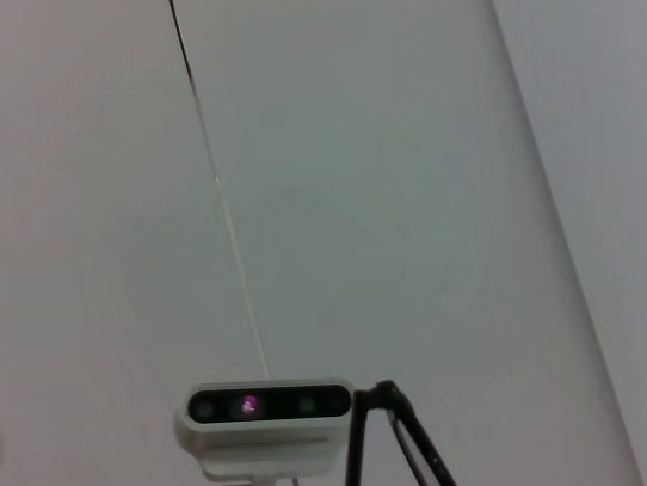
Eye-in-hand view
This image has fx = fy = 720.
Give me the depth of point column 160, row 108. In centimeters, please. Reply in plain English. The depth is 69.9 cm.
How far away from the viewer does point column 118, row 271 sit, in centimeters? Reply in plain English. Roughly 69.1 cm.
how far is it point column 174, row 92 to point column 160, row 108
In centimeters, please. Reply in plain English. Somewhere around 2.2 cm.
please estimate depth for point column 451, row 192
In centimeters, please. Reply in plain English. 77.1 cm, roughly.
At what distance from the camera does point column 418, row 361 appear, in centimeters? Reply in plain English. About 74.8 cm from the camera.
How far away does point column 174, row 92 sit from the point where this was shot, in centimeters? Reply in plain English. Point column 174, row 92 sits about 70.7 cm away.
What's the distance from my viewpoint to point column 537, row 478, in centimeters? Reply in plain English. Close to 76.1 cm.
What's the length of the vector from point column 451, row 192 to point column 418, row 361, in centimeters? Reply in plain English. Roughly 18.2 cm in a straight line.
